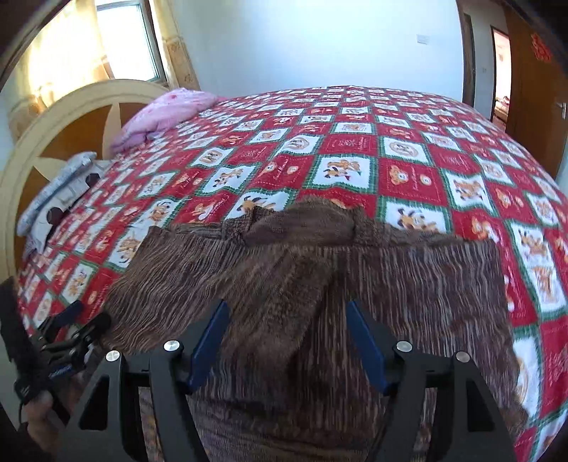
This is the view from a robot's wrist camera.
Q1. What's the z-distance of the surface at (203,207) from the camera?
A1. That's 29.5 cm.

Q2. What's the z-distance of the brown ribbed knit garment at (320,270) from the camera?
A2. That's 15.9 cm.

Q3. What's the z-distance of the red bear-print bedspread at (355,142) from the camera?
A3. That's 33.0 cm.

